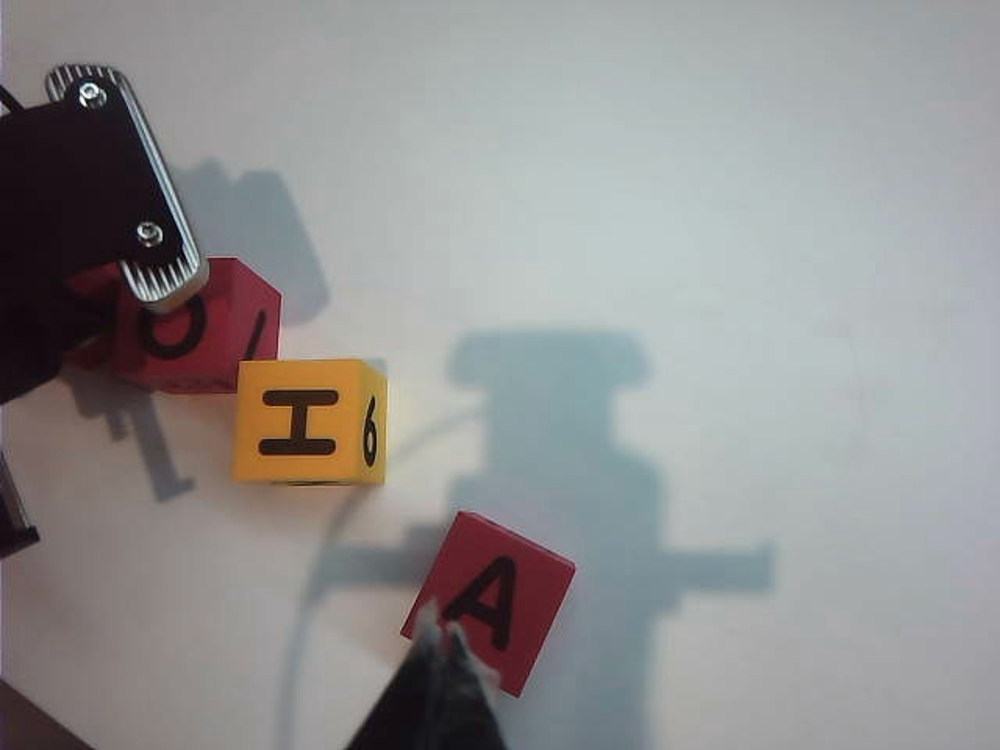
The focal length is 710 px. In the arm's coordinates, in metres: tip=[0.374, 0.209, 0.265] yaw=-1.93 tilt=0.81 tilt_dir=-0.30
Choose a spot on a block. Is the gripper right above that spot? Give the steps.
Block: at (497, 600)
Going straight down, the gripper lands at: (517, 592)
Gap right in the image ≈ -0.007 m
Gap up in the image ≈ -0.003 m
Image right, in the arm's axes = (cos(yaw), sin(yaw)) = (cos(-1.93), sin(-1.93)) = (-0.352, -0.936)
Image up, in the arm's axes = (-sin(yaw), cos(yaw)) = (0.936, -0.352)
Move = gap right × image right + gap up × image up = -0.007 × (-0.352, -0.936) + (-0.003) × (0.936, -0.352) = (0.000, 0.008) m
Goal = tip + move = (0.374, 0.209) + (0.000, 0.008) = (0.374, 0.217) m
Distance to move = √(0.000² + 0.008²) = 0.008 m
Lined up (within 0.02 m)? 0.008 < 0.02, so yes
